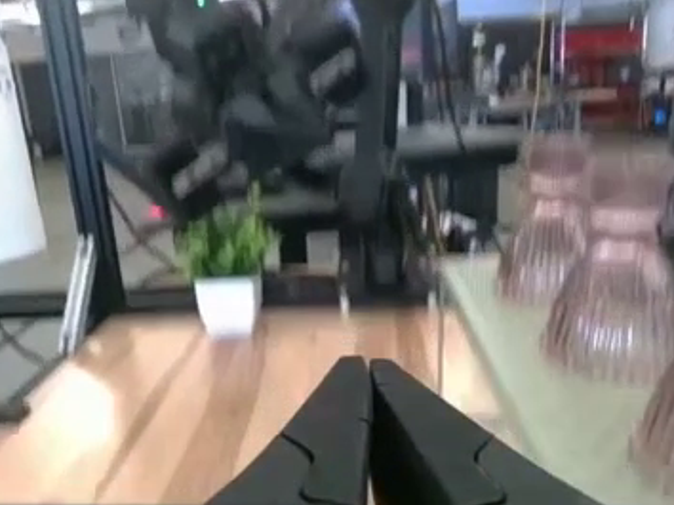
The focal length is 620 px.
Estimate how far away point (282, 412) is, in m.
0.534
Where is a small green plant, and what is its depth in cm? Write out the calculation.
Pixel: (225, 242)
Edge pixels: (186, 270), (265, 225)
Apparent span = √((265 − 186)² + (270 − 225)²) = 91 px
Physical span ≈ 10.1 cm
Distance from the camera = focal length × physical span ÷ apparent span = 620 × 10.1 ÷ 91 = 68.8 cm
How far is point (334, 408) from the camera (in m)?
0.083
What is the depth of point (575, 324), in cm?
28.8
